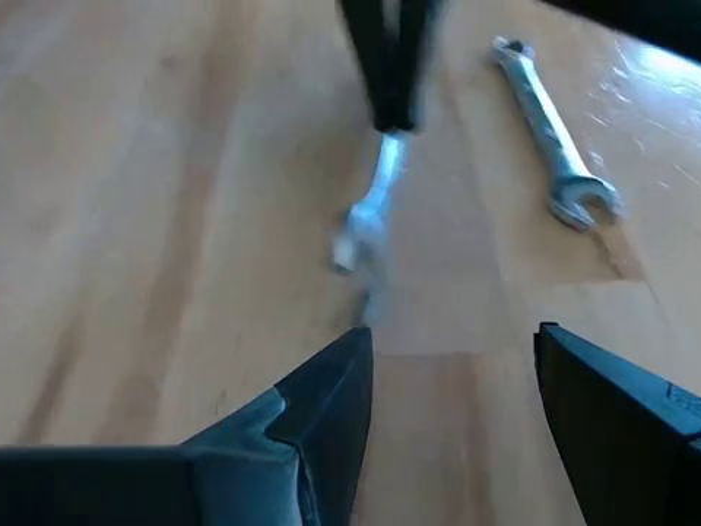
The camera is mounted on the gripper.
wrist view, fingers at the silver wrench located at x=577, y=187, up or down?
up
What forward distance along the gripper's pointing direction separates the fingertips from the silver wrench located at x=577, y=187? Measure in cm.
6.1 centimeters
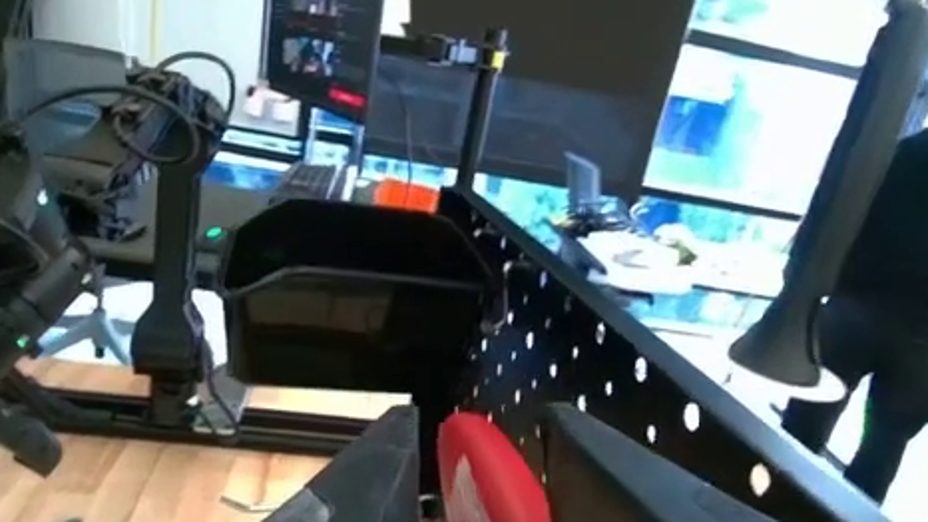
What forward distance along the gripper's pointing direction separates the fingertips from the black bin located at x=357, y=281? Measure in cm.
12.8 centimeters
